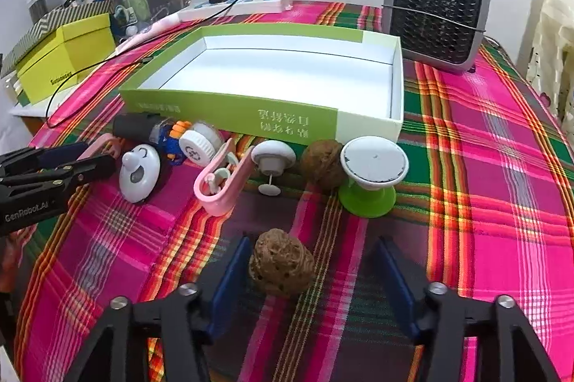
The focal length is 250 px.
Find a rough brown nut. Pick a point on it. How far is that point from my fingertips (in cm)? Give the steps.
Where the fingertips would meet: pixel (311, 245), depth ≈ 12.9 cm
Rough brown nut: pixel (282, 262), depth ≈ 9.3 cm
Ahead = object depth − fingertip depth = 9.3 − 12.9 = -3.6 cm
Right of the fingertips ≈ -1.2 cm
Down from the fingertips ≈ -0.3 cm
Distance = √(ahead² + right² + down²) = √((-3.6)² + (-1.2)² + (-0.3)²) = 3.8 cm
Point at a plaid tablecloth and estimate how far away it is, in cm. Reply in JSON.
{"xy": [494, 168], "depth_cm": 15.3}
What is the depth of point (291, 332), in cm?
9.7
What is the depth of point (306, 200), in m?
0.141
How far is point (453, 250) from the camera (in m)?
0.118
